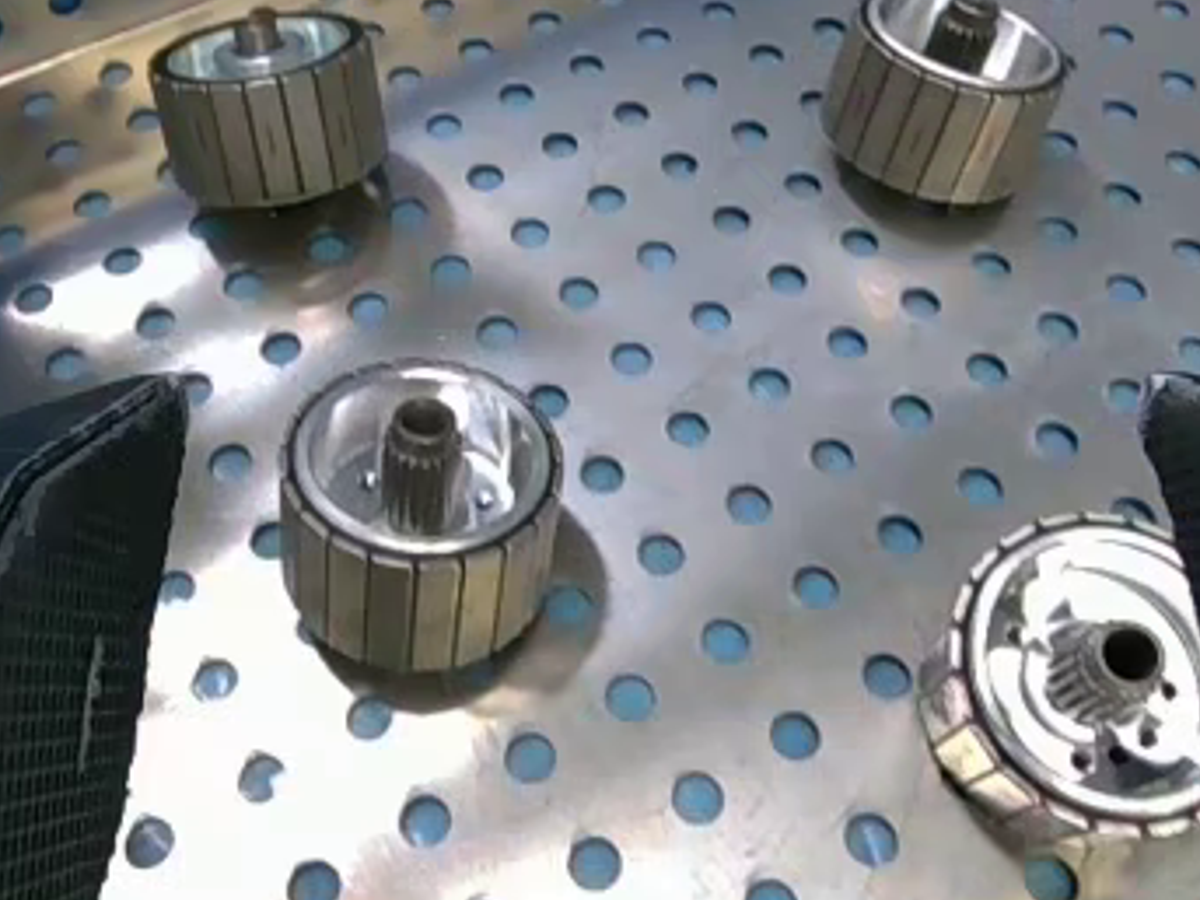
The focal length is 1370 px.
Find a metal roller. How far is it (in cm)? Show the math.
Position in the image: (267, 99)
Edges: (166, 133), (377, 80)
Size in pixels = sqrt((377 - 166)^2 + (133 - 80)^2) = 218 px
True size ≈ 3.4 cm
Depth = focal length * true size / size in pixels = 1370 * 3.4 / 218 = 21.4 cm
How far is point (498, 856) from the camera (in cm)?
16.7
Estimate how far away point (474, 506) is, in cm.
17.3
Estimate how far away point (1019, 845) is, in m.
0.17
